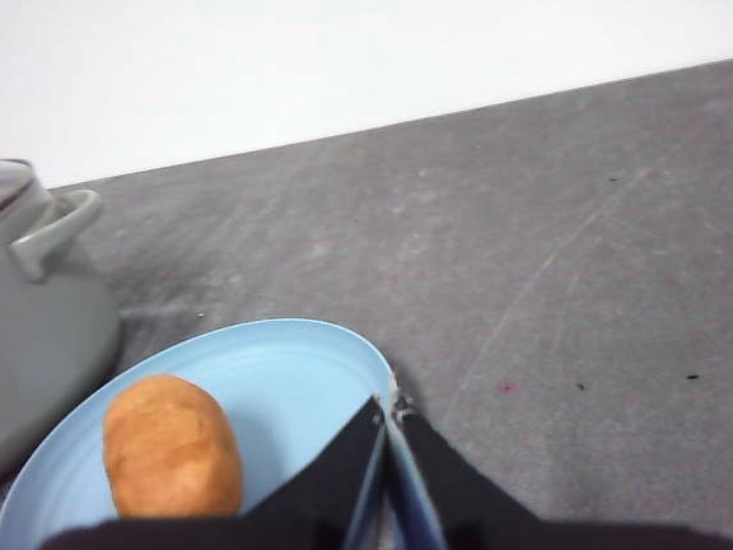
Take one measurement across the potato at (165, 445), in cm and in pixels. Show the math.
True span ≈ 5.9 cm
Edge pixels: (102, 445), (238, 445)
Span in the image = 238 − 102 = 136 px
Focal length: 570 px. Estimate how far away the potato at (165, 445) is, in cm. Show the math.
Depth = focal length × true span / span in the image = 570 × 5.9 / 136 = 24.7 cm
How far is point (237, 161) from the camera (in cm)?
78.9
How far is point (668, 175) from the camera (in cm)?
46.4
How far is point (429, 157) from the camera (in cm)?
62.7
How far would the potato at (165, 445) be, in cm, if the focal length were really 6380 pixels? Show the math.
Depth = focal length × true span / span in the image = 6380 × 5.9 / 136 = 276.8 cm
